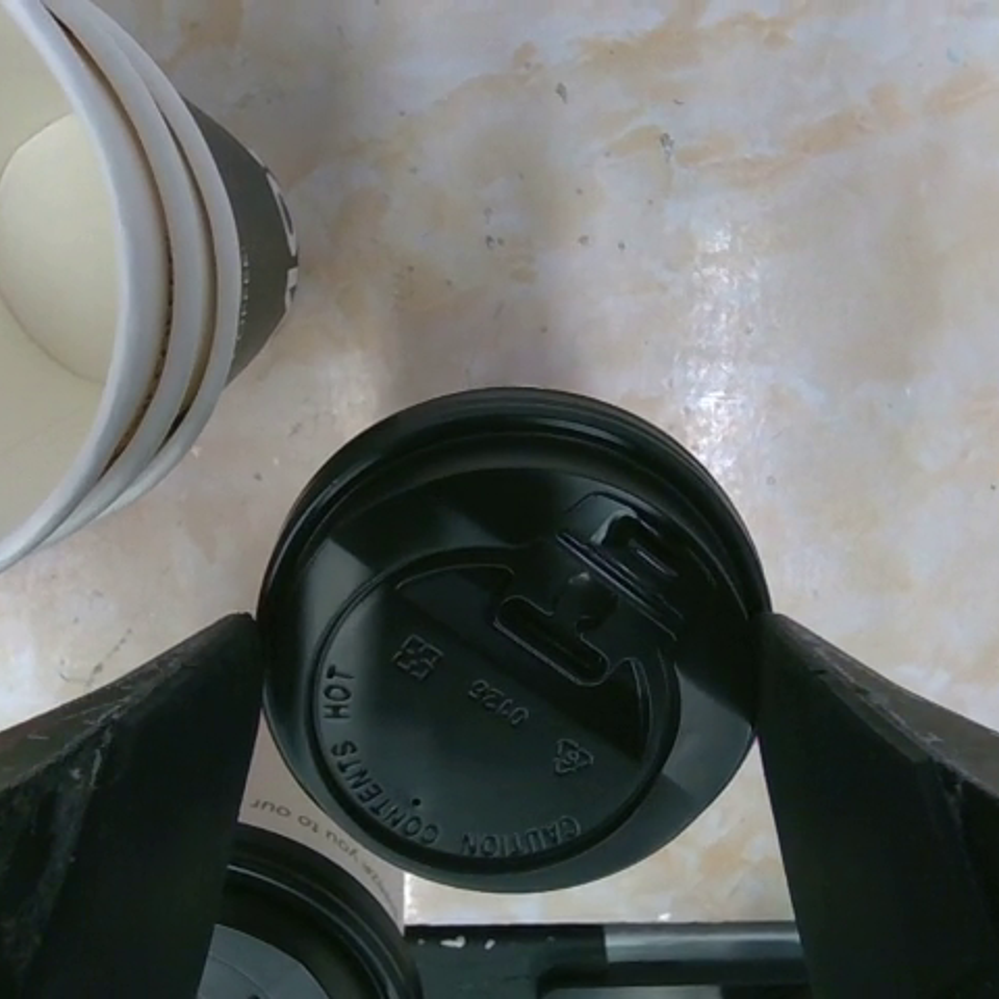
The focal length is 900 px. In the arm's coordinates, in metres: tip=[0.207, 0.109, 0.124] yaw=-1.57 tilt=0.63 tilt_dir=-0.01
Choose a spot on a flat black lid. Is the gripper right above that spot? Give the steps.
Flat black lid: at (513, 633)
Where the gripper would land: (507, 629)
Error right in the image ~ 0.001 m
Error up in the image ~ 0.004 m
Image right, in the arm's axes = (cos(yaw), sin(yaw)) = (cos(-1.57), sin(-1.57)) = (0.001, -1.000)
Image up, in the arm's axes = (-sin(yaw), cos(yaw)) = (1.000, 0.001)
Move = error right * image right + error up * image up = 0.001 * (0.001, -1.000) + 0.004 * (1.000, 0.001) = (0.004, -0.001) m
New position = tip + move = (0.207, 0.109) + (0.004, -0.001) = (0.211, 0.108) m
Length of the move = sqrt(0.004**2 + (-0.001)**2) = 0.004 m
Lined up (within 0.02 m)? 0.004 < 0.02, so yes
